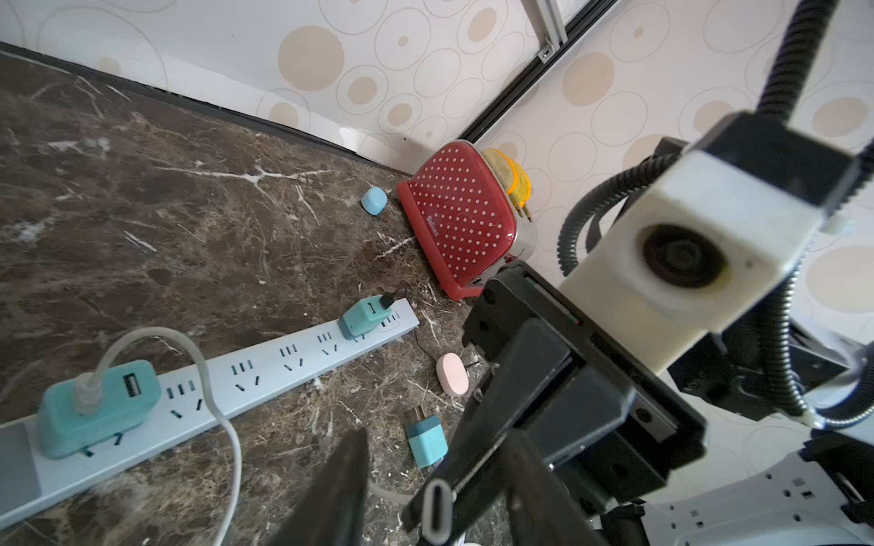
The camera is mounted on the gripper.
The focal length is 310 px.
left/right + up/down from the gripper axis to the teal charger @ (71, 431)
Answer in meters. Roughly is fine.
0.17 meters left, then 0.04 meters down.
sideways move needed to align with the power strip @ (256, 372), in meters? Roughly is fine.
0.15 meters left.
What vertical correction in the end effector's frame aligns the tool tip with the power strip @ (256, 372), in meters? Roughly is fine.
0.10 meters down.
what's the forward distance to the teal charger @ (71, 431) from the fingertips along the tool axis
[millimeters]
Approx. 34 millimeters.
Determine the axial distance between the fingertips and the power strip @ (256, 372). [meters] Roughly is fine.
Approx. 0.13 meters.
